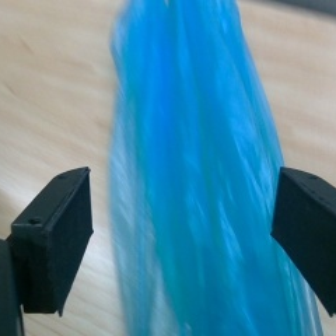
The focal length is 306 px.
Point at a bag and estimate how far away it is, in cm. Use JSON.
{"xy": [197, 195], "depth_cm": 20.1}
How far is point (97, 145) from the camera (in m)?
0.222
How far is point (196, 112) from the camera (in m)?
0.238
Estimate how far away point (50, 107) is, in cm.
24.1
